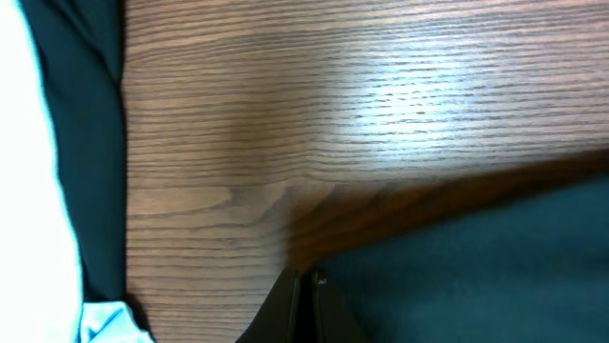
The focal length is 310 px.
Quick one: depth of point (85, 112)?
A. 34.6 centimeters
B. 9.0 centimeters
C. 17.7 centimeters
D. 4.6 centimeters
C. 17.7 centimeters

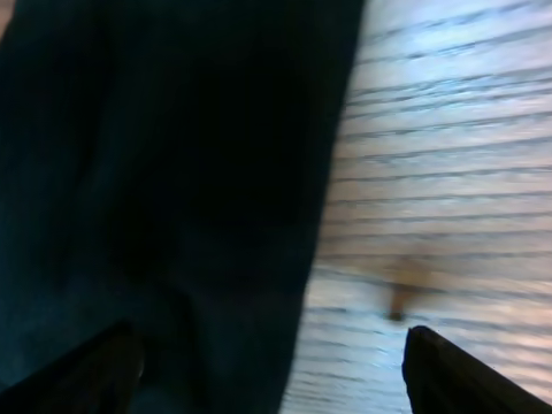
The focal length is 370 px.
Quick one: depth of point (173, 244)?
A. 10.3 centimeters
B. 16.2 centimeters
A. 10.3 centimeters

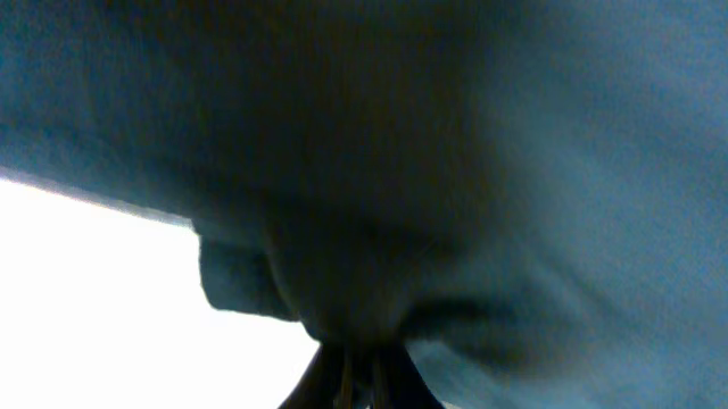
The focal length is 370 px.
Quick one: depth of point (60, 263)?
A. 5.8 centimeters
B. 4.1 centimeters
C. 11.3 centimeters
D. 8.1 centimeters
C. 11.3 centimeters

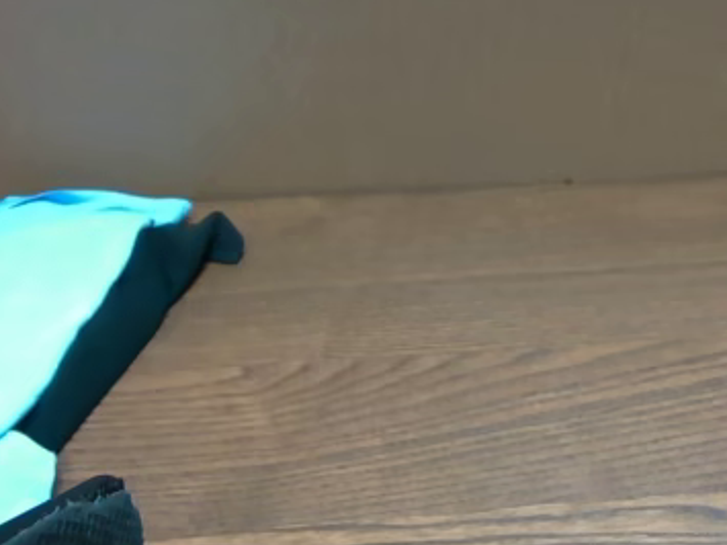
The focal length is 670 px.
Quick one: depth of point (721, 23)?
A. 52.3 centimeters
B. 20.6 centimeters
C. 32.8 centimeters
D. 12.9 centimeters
A. 52.3 centimeters

